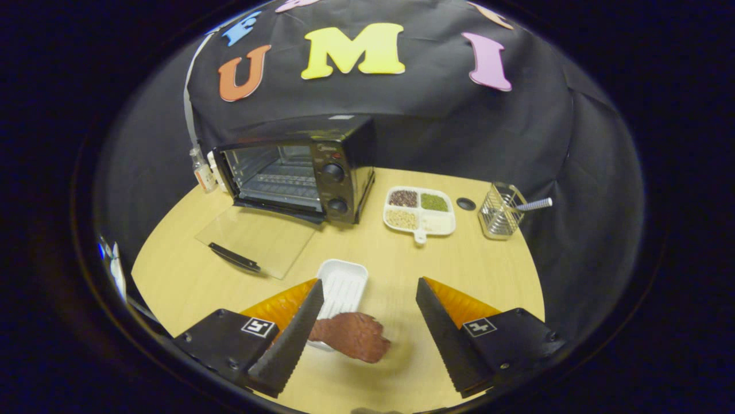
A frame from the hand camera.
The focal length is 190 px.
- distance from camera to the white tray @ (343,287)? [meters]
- Estimated at 0.254m.
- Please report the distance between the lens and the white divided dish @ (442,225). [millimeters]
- Estimated at 364mm.
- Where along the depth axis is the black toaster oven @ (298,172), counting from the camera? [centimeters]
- Roughly 48.1cm from the viewpoint.
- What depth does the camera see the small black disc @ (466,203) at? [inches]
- Depth: 16.7in.
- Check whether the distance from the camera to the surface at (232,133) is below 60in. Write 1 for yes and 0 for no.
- 1
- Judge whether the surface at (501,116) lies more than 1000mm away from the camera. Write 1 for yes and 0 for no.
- 0
